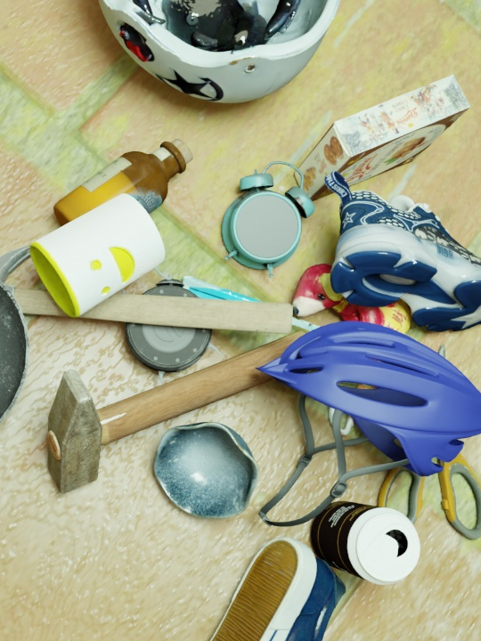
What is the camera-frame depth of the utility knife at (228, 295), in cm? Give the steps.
Edges: (182, 282), (315, 329)
True size across the view ≈ 15.2 cm
Size in the image = √((315 - 182)² + (329 - 282)²) = 141 px
Focal length ≈ 820 px
Distance from the camera = focal length × true size / size in the image = 820 × 15.2 / 141 = 88.4 cm
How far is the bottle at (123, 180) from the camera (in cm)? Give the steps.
Edges: (54, 206), (186, 168)
True size across the view ≈ 14.6 cm
Size in the image = √((186 - 54)² + (206 - 168)²) = 137 px
Distance from the camera = focal length × true size / size in the image = 820 × 14.6 / 137 = 87.4 cm
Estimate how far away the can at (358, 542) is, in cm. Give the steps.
Edges: (311, 544), (420, 545)
True size across the view ≈ 11.0 cm
Size in the image = √((420 - 311)² + (545 - 544)²) = 109 px
Distance from the camera = focal length × true size / size in the image = 820 × 11.0 / 109 = 82.8 cm
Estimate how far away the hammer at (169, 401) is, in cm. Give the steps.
Edges: (51, 477), (302, 333)
True size across the view ≈ 29.3 cm
Size in the image = √((302 - 51)² + (477 - 333)²) = 289 px
Distance from the camera = focal length × true size / size in the image = 820 × 29.3 / 289 = 83.1 cm
